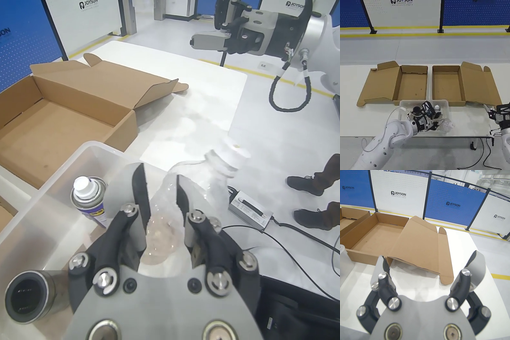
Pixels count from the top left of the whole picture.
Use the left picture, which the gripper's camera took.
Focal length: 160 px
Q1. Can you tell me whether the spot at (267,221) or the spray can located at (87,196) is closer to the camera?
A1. Should be the spray can located at (87,196).

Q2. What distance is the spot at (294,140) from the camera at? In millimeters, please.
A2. It's about 1457 mm away.

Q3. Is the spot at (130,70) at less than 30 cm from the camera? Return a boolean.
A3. False

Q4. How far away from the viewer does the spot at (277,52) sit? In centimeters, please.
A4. Estimated at 23.3 cm.

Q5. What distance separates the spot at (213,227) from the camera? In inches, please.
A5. Its depth is about 3.4 in.

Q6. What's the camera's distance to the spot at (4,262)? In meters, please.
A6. Around 0.149 m.

